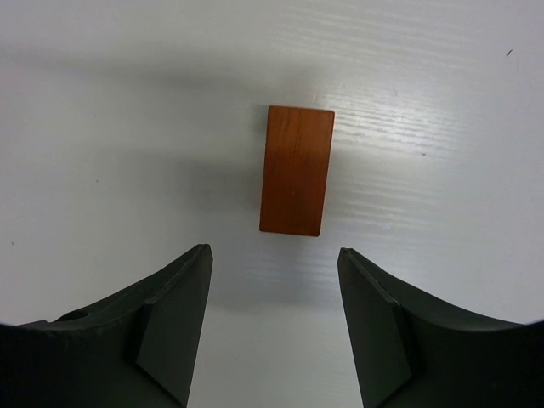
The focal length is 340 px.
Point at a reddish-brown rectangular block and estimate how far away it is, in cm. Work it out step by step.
Position in the image: (296, 171)
Opposite edges: (290, 234), (302, 107)
Size in the image = sqrt((302 - 290)^2 + (234 - 107)^2) = 128 px
Actual size ≈ 5.8 cm
Depth = focal length * actual size / size in the image = 340 * 5.8 / 128 = 15.4 cm
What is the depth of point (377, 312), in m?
0.090
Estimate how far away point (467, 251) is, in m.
0.191
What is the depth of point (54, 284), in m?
0.205
